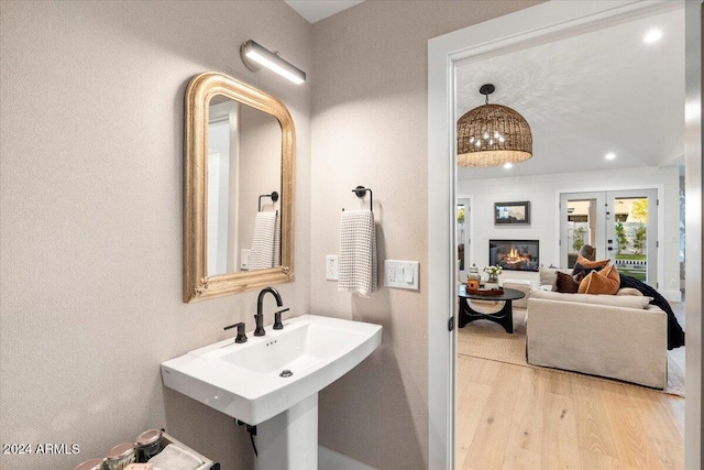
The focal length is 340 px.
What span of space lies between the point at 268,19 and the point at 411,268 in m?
1.35

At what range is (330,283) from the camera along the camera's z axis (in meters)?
1.82

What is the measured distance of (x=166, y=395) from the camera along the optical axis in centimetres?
121

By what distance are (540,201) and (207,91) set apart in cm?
740

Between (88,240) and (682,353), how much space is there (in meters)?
4.85

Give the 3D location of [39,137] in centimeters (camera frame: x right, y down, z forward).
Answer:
(-84, -26, 92)

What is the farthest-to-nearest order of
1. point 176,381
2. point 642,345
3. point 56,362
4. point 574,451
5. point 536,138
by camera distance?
point 536,138, point 642,345, point 574,451, point 176,381, point 56,362

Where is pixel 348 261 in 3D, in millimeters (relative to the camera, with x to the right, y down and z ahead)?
(-18, 126, 1626)

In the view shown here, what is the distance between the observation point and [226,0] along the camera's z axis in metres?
1.42

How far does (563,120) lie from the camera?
385 centimetres

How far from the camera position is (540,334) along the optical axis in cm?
312

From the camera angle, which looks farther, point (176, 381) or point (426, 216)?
point (426, 216)

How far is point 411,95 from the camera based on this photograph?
155 centimetres

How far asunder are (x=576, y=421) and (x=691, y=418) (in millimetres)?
1534

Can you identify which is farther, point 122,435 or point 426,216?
point 426,216

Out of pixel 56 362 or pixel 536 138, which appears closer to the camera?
pixel 56 362

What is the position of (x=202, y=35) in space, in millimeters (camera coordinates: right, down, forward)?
(-583, -779, 1333)

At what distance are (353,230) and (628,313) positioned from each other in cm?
262

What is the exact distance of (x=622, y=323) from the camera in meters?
2.80

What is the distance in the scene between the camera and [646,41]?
2201 millimetres

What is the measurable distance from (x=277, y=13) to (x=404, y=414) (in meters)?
2.01

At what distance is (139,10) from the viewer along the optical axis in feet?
3.73

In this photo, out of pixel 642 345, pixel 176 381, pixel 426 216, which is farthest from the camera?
pixel 642 345
